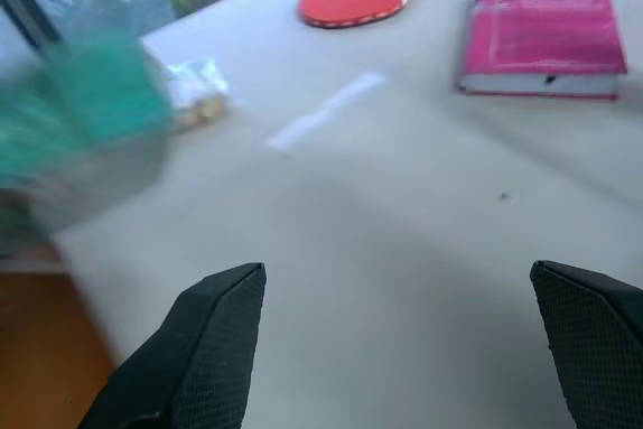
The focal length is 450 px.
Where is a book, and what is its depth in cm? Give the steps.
Position in the image: (531, 34)
Edge pixels: (468, 31), (619, 36)
Size in pixels = sqrt((619 - 468)^2 + (36 - 31)^2) = 151 px
Actual size: about 15.0 cm
Distance from the camera = focal length * actual size / size in pixels = 450 * 15.0 / 151 = 44.7 cm
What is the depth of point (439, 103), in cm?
43.7
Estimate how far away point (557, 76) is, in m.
0.42
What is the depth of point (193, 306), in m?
0.07
